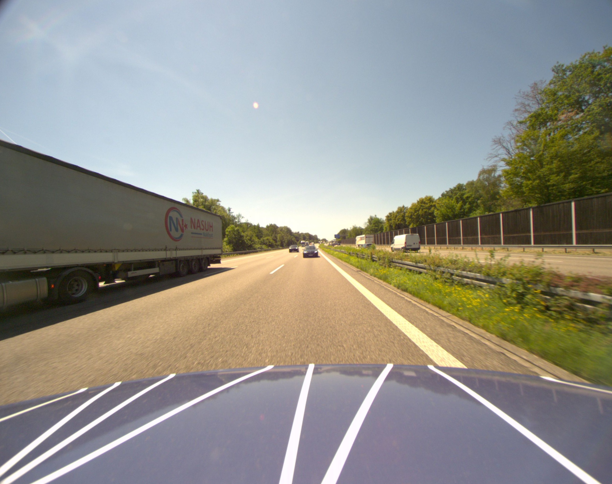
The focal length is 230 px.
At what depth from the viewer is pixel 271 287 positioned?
9.34 m

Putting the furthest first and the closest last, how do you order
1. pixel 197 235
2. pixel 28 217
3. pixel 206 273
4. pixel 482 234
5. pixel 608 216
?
pixel 482 234 → pixel 608 216 → pixel 206 273 → pixel 197 235 → pixel 28 217

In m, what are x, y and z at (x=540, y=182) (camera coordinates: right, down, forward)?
(26.52, -6.65, 25.65)

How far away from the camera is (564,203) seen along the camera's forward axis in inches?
851

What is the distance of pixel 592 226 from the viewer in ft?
63.9

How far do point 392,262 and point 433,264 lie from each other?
3504mm

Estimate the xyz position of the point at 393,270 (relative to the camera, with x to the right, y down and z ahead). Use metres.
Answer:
(4.29, 1.42, 11.15)

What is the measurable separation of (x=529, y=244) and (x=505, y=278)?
29195mm

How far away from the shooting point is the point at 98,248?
7.76 m

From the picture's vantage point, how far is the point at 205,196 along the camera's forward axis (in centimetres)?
6145

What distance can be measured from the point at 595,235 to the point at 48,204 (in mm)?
34182

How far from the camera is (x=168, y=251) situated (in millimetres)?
11542

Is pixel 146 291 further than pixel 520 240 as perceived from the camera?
No

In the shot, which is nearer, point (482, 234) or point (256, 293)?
point (256, 293)

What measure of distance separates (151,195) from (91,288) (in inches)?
178

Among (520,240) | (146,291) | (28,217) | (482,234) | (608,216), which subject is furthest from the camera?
(482,234)

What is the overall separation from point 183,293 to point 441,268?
29.5ft

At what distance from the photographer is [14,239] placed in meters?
5.64

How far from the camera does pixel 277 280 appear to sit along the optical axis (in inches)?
438

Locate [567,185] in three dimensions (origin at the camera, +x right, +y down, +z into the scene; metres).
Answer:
(24.61, -5.31, 21.29)

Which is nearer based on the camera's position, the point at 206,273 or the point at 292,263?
the point at 206,273

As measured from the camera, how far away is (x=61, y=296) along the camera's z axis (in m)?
6.66

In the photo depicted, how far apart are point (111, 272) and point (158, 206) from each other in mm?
3504
